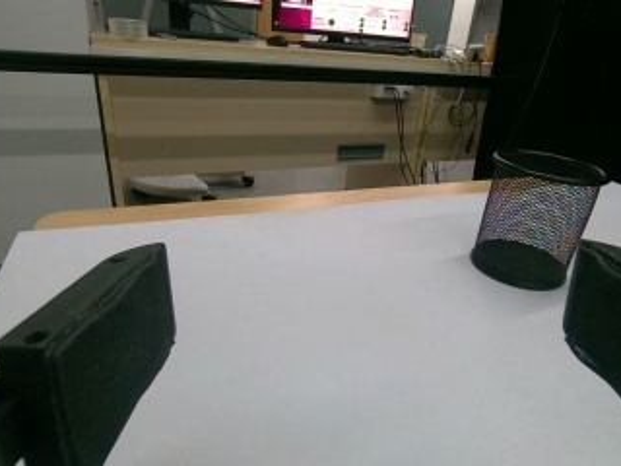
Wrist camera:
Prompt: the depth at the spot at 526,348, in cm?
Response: about 27.6 centimeters

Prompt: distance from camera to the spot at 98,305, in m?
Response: about 0.068 meters

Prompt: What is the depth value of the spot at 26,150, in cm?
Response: about 119.5 centimeters

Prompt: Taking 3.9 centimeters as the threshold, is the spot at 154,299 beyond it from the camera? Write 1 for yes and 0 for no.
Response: 1

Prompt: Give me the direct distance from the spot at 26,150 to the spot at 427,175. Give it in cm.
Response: about 144.1 centimeters

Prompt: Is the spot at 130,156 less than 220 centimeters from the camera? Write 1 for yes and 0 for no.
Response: 1

